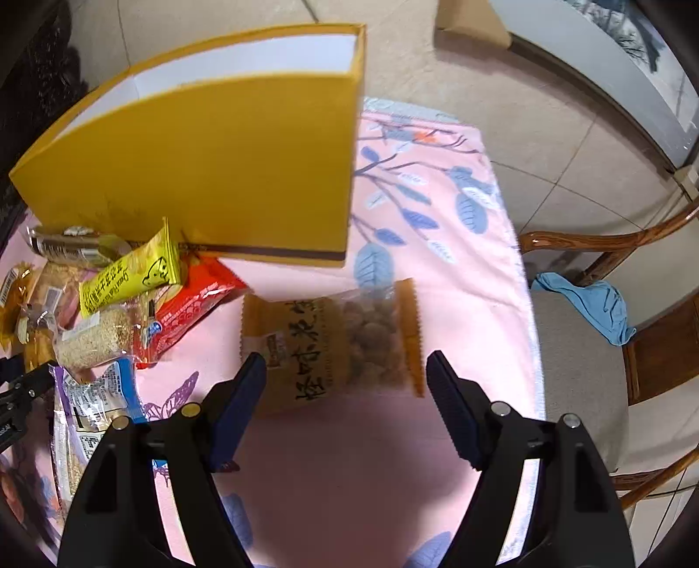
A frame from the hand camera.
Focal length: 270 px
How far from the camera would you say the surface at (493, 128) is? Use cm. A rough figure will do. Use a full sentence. The camera depth at the surface at (493, 128) is 33cm.
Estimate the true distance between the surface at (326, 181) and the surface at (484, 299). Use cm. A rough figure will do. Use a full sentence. The surface at (326, 181) and the surface at (484, 299) are 13cm apart.
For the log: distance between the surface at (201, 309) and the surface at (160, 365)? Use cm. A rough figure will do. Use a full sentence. Going straight from the surface at (201, 309) to the surface at (160, 365) covers 5cm.
